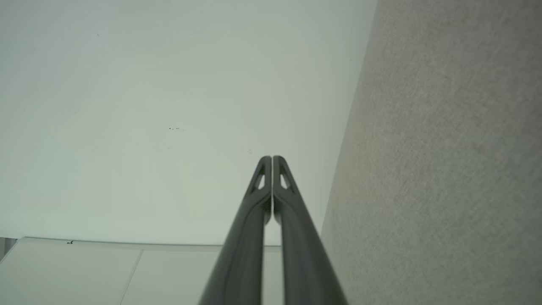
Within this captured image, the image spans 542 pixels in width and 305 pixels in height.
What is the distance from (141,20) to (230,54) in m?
0.23

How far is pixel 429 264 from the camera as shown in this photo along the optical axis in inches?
6.83

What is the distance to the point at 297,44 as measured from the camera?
523mm

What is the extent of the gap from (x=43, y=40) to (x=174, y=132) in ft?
1.35

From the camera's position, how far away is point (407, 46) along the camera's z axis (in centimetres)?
20.4

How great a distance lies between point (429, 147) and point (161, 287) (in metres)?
0.95

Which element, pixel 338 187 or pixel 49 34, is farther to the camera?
pixel 49 34

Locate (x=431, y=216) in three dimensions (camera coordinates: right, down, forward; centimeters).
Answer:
(13.8, 5.7, 17.3)

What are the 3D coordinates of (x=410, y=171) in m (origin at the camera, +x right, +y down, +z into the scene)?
(0.137, 0.021, 0.199)

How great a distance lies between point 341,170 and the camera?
41.6 cm

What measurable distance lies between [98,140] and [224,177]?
441 millimetres

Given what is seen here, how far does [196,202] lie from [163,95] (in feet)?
1.40

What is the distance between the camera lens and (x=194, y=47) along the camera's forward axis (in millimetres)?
535

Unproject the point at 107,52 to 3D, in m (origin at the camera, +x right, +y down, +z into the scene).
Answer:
(-0.440, -0.263, 0.546)

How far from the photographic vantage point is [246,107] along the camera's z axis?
2.048 ft

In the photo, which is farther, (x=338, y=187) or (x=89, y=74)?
(x=89, y=74)

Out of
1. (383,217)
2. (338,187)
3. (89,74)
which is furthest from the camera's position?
(89,74)

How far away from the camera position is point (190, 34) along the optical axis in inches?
20.43

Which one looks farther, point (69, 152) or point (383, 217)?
point (69, 152)

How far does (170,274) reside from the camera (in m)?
0.80

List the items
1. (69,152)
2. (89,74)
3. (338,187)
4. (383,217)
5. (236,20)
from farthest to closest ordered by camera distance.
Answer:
(69,152), (89,74), (236,20), (338,187), (383,217)

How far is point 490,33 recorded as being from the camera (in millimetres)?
122

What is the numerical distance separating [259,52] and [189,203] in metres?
0.61
